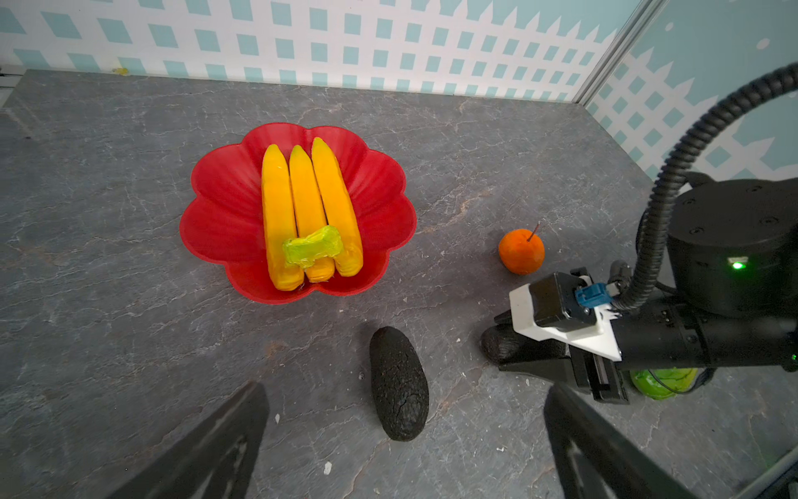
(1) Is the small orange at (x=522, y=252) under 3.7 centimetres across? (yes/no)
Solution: No
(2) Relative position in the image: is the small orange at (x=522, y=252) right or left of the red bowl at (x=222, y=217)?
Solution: Right
